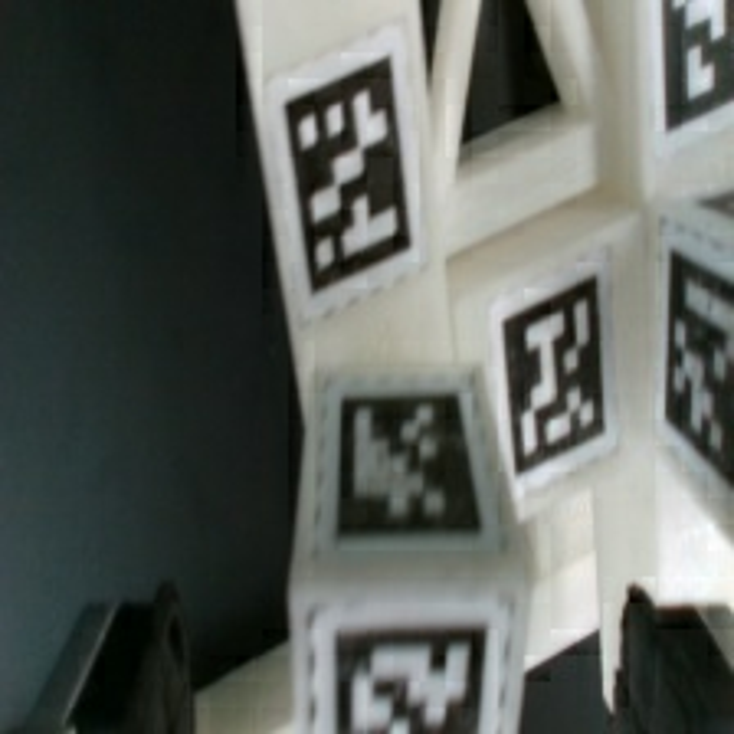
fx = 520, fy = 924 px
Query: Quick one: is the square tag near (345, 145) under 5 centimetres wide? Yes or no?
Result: yes
